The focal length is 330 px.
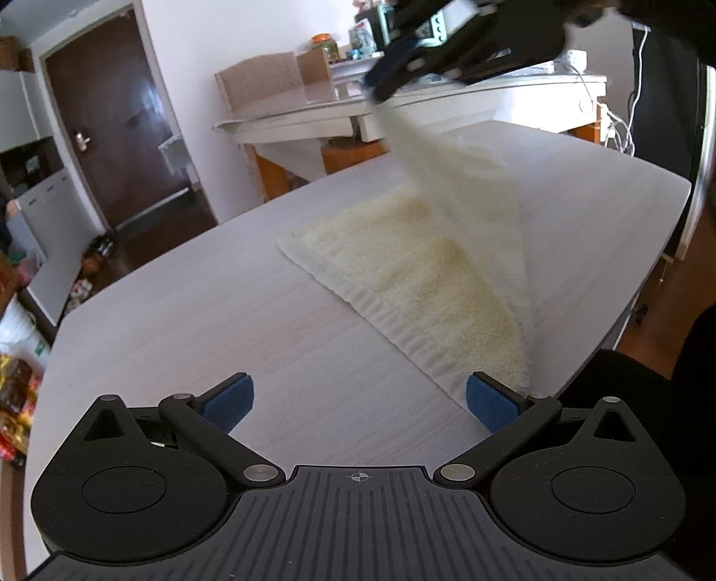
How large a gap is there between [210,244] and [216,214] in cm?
164.1

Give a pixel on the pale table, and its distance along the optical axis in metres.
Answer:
[202, 313], 0.254 metres

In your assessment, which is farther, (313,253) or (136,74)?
(136,74)

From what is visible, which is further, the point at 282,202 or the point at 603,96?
the point at 603,96

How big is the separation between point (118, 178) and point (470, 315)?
3.445 metres

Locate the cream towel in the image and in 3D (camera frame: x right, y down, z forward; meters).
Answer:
(416, 277), at (0.041, -0.012, 0.231)

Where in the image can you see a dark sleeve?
(690, 410)

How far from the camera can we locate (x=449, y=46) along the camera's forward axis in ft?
0.541

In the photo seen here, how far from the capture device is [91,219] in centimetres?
235.2

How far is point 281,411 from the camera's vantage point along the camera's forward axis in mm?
168

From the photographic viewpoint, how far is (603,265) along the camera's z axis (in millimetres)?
197

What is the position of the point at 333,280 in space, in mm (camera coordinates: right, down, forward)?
(-19, -11, 249)

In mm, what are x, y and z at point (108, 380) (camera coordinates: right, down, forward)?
(-204, 69, 212)

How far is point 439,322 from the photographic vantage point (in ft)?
0.637

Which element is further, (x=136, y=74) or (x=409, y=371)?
(x=136, y=74)

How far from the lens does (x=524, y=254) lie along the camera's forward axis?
22.6 cm

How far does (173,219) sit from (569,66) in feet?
8.875

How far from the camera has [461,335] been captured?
183 mm

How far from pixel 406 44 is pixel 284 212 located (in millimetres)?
235

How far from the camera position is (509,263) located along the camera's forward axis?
21.9 centimetres
